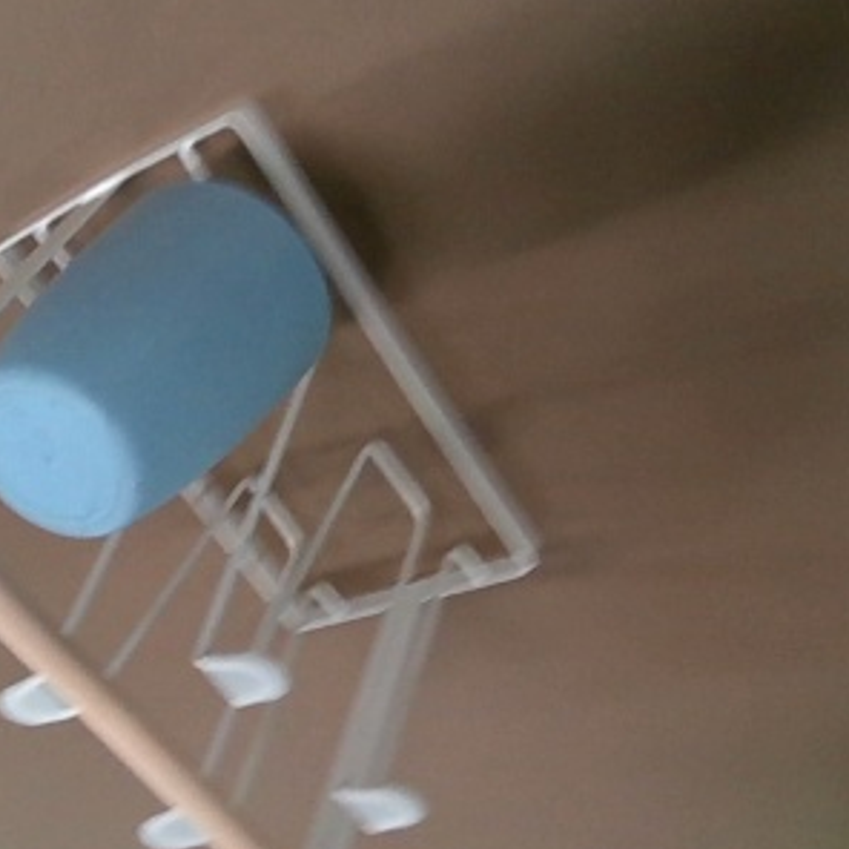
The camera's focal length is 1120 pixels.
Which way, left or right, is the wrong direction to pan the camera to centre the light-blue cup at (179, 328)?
Right

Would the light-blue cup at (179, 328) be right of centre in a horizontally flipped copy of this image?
Yes

